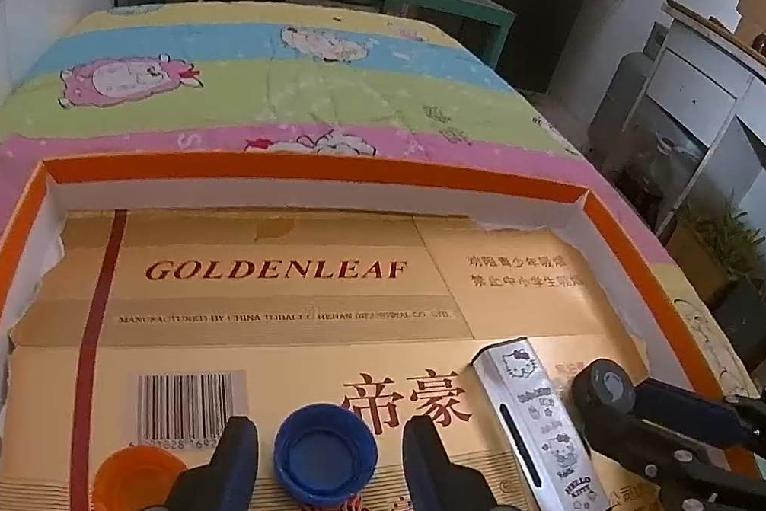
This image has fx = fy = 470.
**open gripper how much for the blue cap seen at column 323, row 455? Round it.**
3 cm

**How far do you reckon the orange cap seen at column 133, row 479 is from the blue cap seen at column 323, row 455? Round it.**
6 cm

